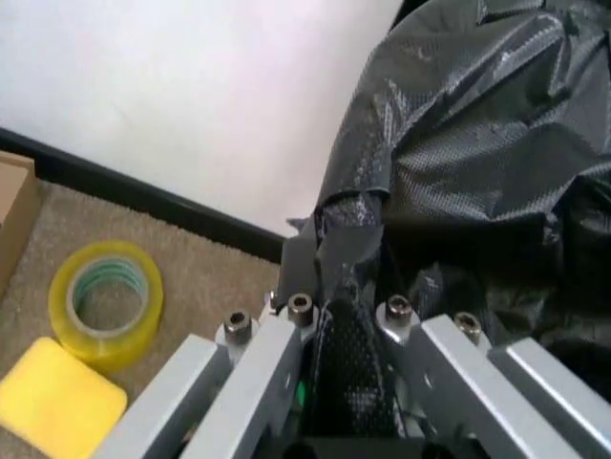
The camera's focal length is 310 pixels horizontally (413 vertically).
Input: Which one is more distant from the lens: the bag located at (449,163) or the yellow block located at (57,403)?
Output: The yellow block.
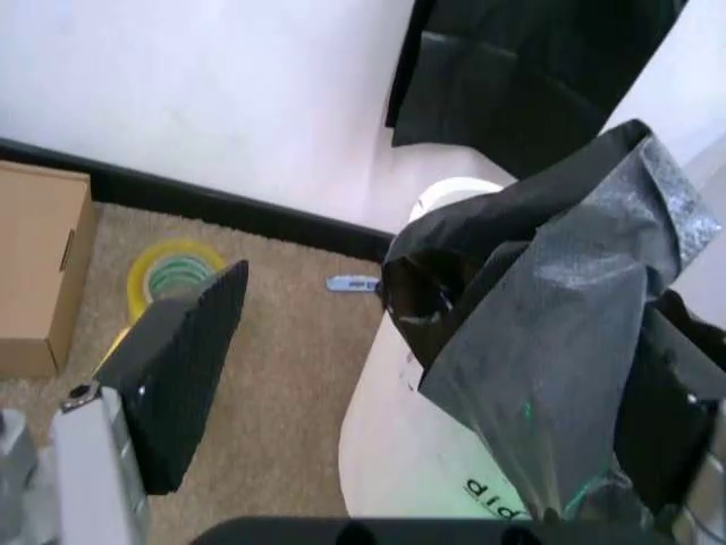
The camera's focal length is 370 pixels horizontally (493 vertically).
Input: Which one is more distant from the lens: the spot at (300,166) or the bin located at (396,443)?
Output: The spot at (300,166).
